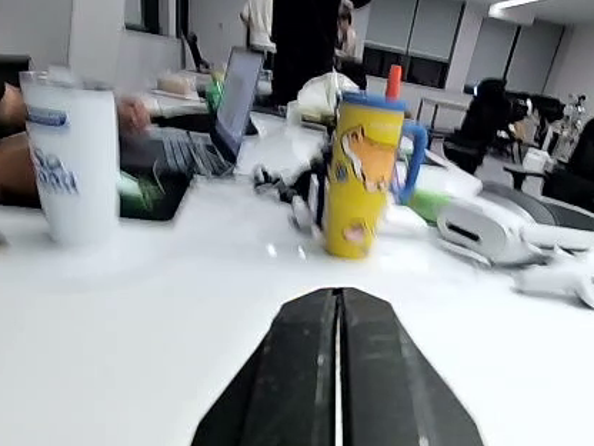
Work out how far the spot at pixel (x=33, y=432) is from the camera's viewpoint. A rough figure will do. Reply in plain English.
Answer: Close to 265 millimetres.
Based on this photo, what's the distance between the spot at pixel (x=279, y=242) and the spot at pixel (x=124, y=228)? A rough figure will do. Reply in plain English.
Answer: 204 millimetres or so.
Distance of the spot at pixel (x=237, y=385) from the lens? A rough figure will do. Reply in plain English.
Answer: Maybe 66 millimetres.
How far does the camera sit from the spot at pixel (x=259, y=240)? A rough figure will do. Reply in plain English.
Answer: I'd say 617 millimetres.
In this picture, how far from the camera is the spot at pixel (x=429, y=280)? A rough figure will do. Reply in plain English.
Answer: Roughly 559 millimetres.
